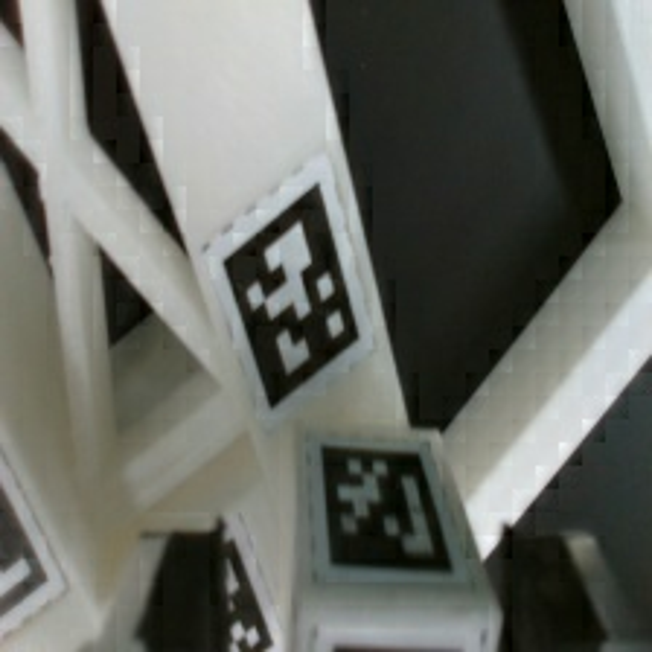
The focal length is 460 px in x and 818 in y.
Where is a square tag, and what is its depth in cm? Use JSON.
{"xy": [283, 275], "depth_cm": 8.8}
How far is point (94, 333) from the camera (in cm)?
10.0
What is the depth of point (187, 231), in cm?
8.4
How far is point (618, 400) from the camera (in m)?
0.23
